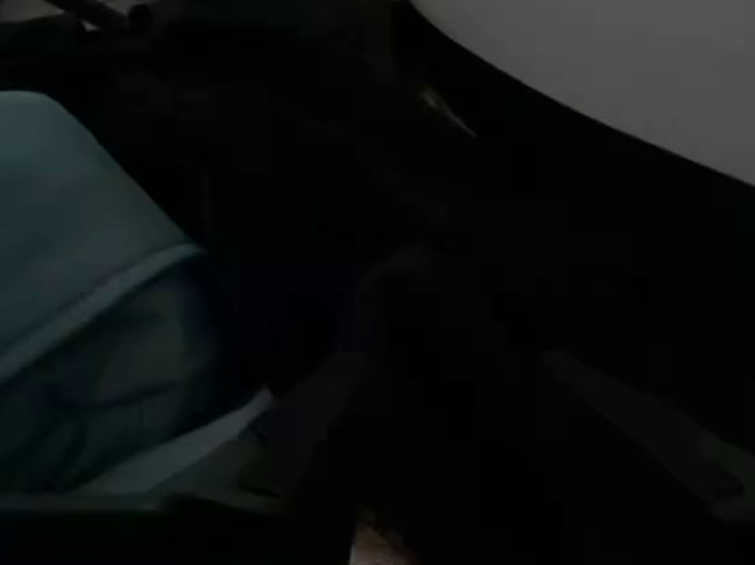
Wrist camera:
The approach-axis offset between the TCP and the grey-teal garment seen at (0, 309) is 1.8 inches.
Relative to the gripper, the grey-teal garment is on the left.
